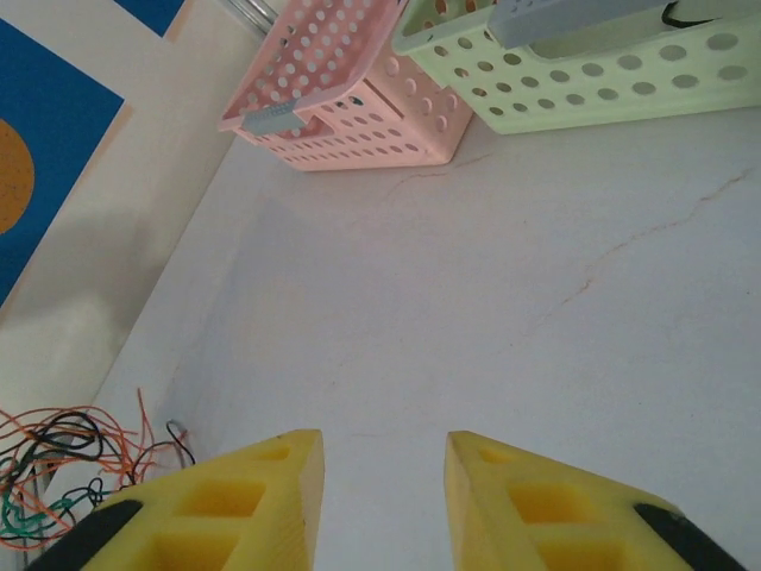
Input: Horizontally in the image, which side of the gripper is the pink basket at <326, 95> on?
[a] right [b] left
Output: [b] left
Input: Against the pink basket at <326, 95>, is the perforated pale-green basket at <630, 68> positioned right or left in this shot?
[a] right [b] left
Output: [a] right
